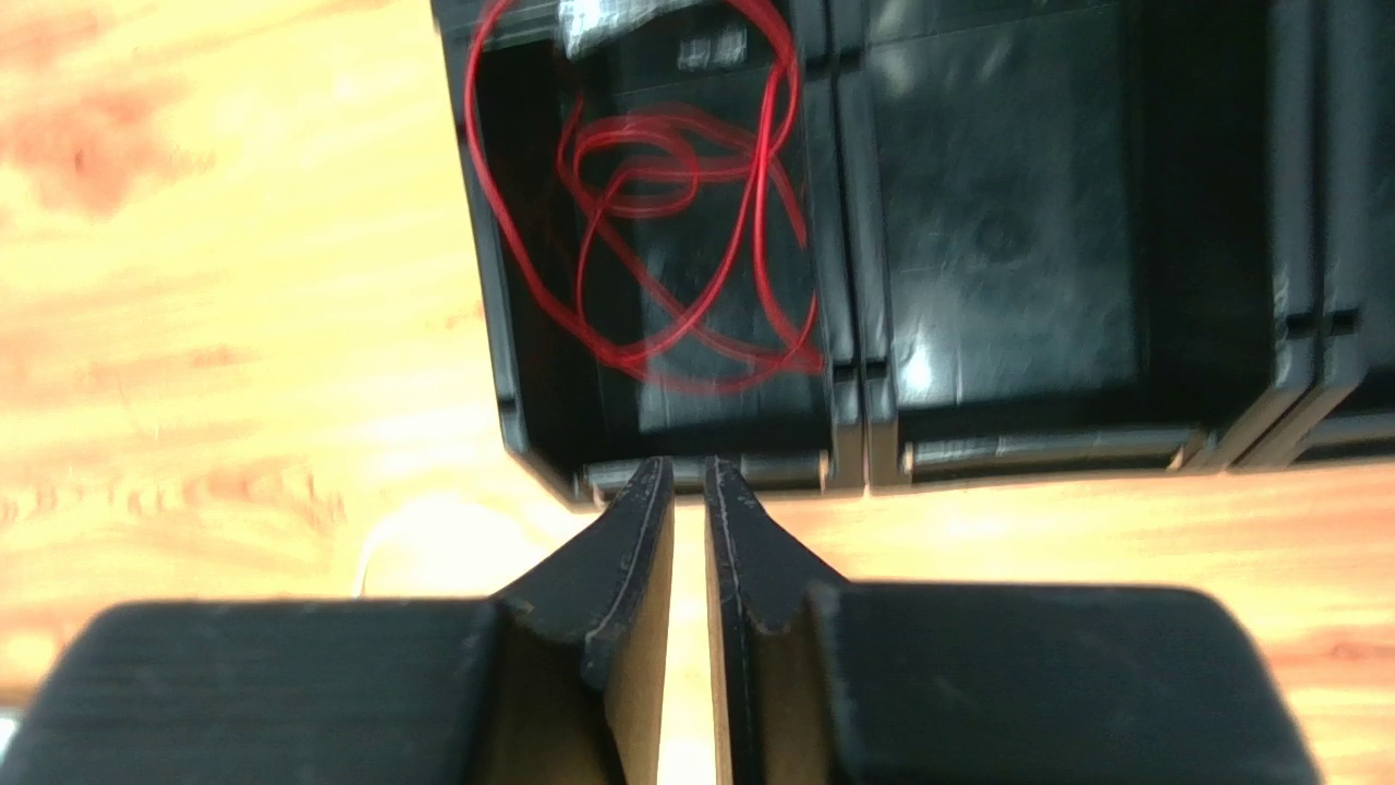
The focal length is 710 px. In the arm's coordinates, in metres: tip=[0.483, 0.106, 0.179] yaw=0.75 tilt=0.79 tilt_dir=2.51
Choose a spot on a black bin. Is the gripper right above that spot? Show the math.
Black bin: at (841, 327)
Going straight down, the gripper lands at: (758, 389)
Offset right in the image ≈ 0.033 m
Offset up in the image ≈ 0.028 m
Image right, in the arm's axes = (cos(yaw), sin(yaw)) = (cos(0.75), sin(0.75)) = (0.732, 0.682)
Image up, in the arm's axes = (-sin(yaw), cos(yaw)) = (-0.682, 0.732)
Move = offset right * image right + offset up * image up = 0.033 * (0.732, 0.682) + 0.028 * (-0.682, 0.732) = (0.005, 0.043) m
Goal = tip + move = (0.483, 0.106) + (0.005, 0.043) = (0.488, 0.149) m
Distance to move = sqrt(0.005^2 + 0.043^2) = 0.043 m
Lined up (within 0.02 m)? 0.043 >= 0.02, so no
